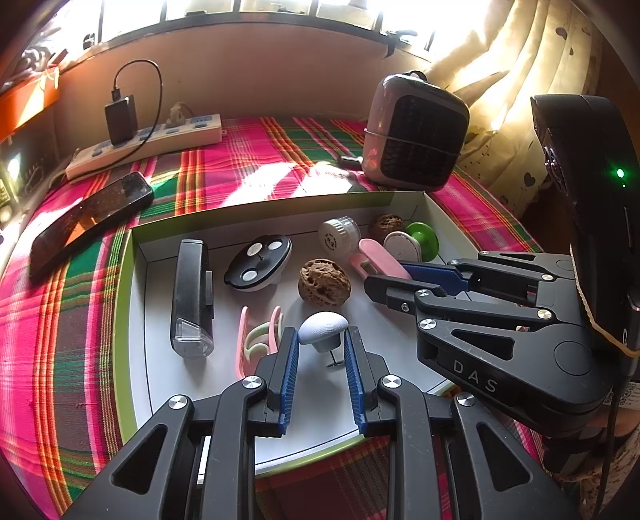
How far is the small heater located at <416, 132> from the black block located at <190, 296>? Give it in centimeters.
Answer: roughly 24.7cm
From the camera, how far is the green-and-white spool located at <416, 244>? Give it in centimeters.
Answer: roughly 15.8cm
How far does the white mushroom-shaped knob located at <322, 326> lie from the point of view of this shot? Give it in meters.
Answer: roughly 0.116m
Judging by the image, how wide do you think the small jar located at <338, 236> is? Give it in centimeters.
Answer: roughly 2.9cm
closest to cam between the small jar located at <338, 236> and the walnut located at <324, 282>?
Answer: the walnut
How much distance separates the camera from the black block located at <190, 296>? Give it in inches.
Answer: roughly 4.4in
